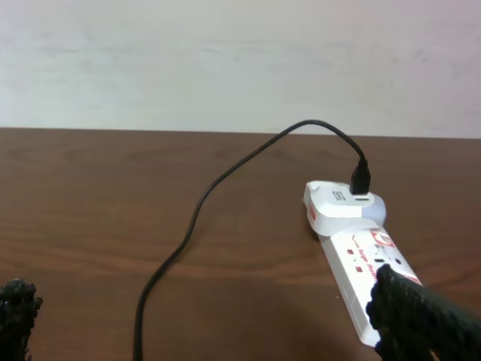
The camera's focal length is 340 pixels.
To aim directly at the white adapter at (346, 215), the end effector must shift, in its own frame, down.
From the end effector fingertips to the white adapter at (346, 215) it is 27.3 cm.
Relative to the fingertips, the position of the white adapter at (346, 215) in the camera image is higher.
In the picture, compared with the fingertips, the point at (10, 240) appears higher.
